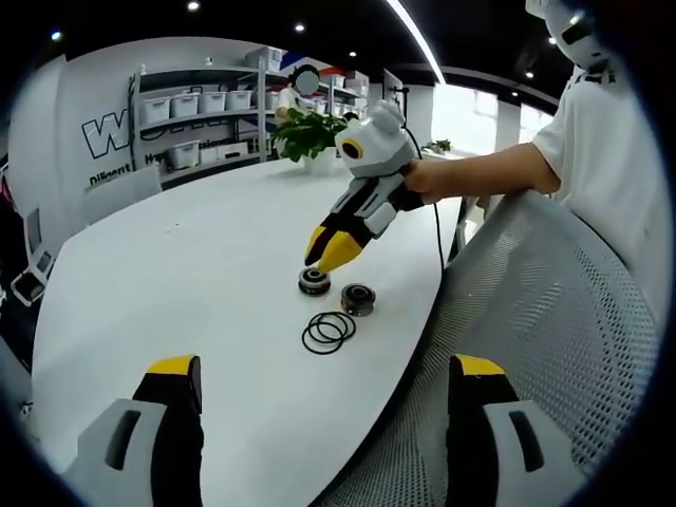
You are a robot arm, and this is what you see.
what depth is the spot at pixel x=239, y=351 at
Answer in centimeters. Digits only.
21
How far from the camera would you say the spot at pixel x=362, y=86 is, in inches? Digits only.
141
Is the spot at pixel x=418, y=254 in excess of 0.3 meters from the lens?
Yes.
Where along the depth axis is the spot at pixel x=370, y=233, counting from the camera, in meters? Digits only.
0.23
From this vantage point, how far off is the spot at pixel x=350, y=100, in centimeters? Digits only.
393
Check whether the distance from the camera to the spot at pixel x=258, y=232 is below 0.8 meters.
Yes.
